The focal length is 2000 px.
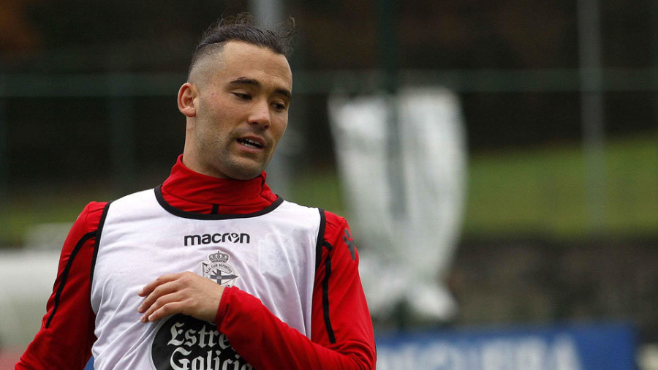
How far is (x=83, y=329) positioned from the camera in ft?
15.6

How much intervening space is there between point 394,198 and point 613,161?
14884mm

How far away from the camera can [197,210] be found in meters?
4.73

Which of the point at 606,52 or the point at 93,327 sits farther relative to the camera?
the point at 606,52

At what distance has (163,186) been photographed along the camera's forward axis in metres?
4.91

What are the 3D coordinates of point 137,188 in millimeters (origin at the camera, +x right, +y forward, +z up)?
(-2164, 22594, -37)

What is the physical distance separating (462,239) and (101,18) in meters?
12.9

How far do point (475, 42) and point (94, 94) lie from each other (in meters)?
13.7

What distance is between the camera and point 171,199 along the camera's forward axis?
4809 millimetres

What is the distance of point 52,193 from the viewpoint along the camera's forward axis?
1233 inches

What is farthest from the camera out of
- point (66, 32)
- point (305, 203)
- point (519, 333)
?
point (66, 32)

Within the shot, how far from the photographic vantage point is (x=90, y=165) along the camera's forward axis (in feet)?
93.7

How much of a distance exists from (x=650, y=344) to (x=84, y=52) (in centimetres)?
1595

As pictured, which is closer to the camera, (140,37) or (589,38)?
(589,38)

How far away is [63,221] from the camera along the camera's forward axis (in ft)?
97.1

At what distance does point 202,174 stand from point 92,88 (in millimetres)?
17274

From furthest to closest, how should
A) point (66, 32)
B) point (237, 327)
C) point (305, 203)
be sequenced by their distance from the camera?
point (66, 32) > point (305, 203) > point (237, 327)

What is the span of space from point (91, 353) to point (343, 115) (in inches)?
645

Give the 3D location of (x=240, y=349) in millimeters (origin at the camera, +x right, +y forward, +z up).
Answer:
(-191, 4320, -357)

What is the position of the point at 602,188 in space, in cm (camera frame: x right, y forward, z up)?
(340, 2484, -4)

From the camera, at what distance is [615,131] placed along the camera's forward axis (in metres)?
30.1

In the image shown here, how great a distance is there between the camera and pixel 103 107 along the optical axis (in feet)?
74.0

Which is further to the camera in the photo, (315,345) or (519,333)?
(519,333)
